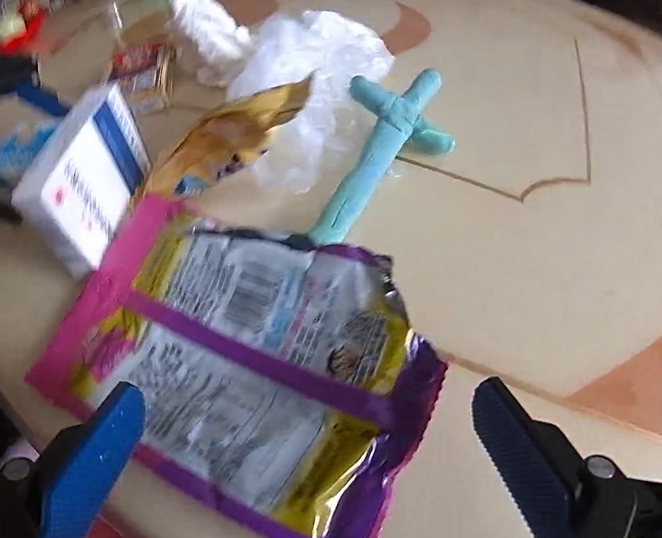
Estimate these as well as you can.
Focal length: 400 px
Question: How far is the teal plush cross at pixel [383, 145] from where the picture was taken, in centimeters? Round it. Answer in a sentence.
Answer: From the viewpoint of this photo, the teal plush cross at pixel [383, 145] is 20 cm away.

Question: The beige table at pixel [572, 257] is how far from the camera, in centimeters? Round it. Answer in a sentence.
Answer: Seen from the camera, the beige table at pixel [572, 257] lies at a depth of 17 cm.

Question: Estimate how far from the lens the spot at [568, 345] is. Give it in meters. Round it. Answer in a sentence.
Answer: The distance from the camera to the spot at [568, 345] is 0.15 m.

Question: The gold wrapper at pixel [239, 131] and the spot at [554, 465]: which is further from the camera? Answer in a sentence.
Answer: Between the gold wrapper at pixel [239, 131] and the spot at [554, 465], the object deeper in the scene is the gold wrapper at pixel [239, 131].

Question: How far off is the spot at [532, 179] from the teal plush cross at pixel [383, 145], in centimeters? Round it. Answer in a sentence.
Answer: The distance separating the teal plush cross at pixel [383, 145] and the spot at [532, 179] is roughly 9 cm.

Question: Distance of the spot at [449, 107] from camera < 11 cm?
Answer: No

